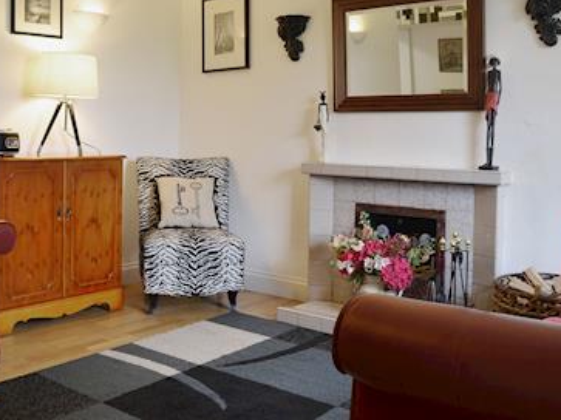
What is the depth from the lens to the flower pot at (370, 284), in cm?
356.2
